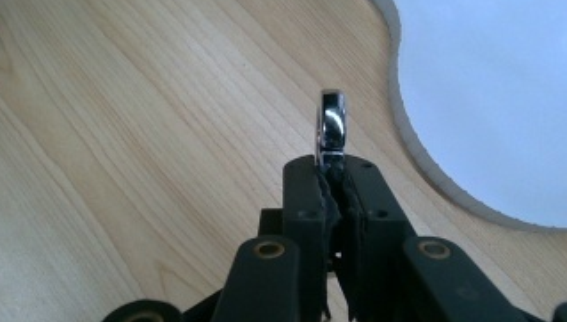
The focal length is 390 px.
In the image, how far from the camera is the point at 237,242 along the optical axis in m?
0.200

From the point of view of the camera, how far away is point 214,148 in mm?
215

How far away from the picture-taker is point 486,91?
0.221m

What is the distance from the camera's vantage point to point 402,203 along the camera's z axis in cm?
21.1

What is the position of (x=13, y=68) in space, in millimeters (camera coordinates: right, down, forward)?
(-153, -52, 223)

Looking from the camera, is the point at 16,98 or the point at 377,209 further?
the point at 16,98

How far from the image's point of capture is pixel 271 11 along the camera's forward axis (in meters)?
0.243

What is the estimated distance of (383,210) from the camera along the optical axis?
0.081m

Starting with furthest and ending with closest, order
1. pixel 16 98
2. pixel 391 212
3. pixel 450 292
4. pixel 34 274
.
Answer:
1. pixel 16 98
2. pixel 34 274
3. pixel 391 212
4. pixel 450 292

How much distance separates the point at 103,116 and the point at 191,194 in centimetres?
6.7

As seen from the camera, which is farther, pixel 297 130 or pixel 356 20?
pixel 356 20

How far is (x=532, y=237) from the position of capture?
8.24 inches

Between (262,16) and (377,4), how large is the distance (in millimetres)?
75

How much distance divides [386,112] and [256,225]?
10.0 centimetres

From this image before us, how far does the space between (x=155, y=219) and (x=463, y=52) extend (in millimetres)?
199

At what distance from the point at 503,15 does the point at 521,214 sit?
4.97 inches

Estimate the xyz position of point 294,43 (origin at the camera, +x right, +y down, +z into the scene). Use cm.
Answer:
(0.7, -7.2, 23.7)

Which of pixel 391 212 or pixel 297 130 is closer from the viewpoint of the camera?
pixel 391 212

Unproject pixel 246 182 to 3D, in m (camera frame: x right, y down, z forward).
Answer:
(-0.020, 0.012, 0.210)

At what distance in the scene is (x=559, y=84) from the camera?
22.6 cm

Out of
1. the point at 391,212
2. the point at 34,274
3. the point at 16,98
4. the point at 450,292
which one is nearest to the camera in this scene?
the point at 450,292

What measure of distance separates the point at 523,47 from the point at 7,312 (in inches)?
12.41

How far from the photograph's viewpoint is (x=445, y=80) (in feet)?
0.724
